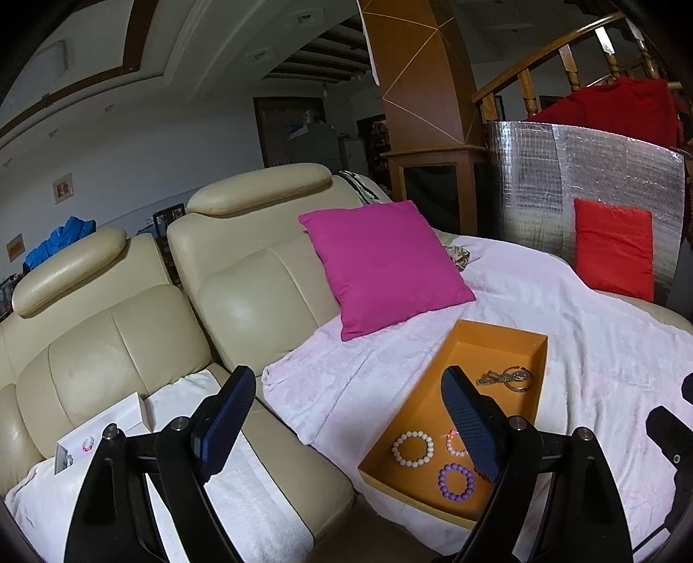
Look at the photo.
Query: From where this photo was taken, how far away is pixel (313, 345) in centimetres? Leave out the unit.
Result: 63
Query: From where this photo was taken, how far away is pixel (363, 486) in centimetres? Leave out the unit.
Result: 37
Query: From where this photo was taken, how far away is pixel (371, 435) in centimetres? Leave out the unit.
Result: 41
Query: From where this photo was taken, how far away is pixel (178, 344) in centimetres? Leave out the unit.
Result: 61
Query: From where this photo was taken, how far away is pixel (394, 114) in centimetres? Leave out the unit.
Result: 101
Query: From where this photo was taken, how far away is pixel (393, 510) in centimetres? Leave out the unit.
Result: 33
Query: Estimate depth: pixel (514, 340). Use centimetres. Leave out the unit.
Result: 45
